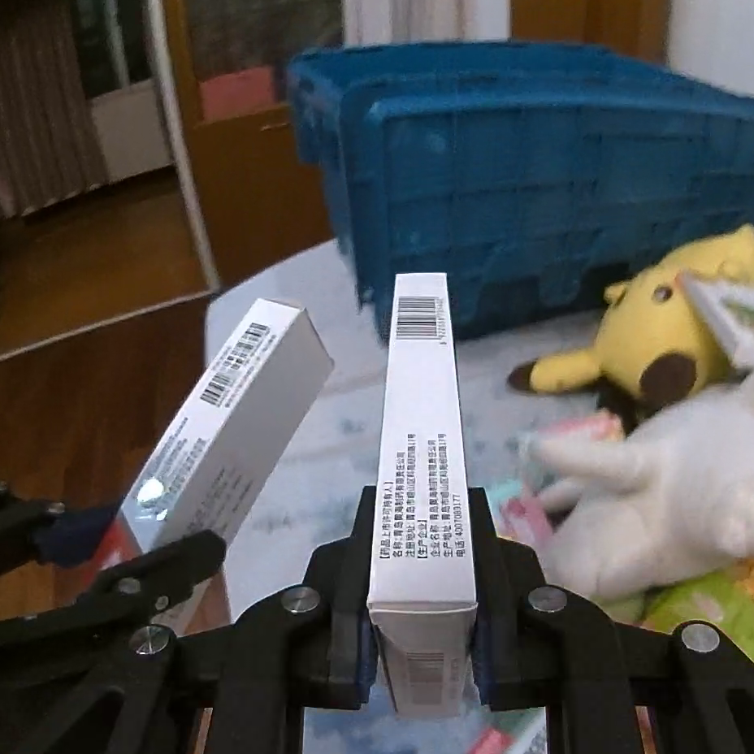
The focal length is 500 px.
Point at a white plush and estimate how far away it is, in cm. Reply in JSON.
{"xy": [686, 491], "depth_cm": 22.7}
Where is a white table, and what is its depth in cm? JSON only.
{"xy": [337, 402], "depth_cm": 50.8}
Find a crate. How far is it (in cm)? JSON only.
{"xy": [540, 183], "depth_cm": 40.7}
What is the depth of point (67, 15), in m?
2.106
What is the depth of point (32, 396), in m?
1.574
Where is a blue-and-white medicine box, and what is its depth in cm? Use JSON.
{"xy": [422, 435], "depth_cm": 10.7}
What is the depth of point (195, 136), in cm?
152.2
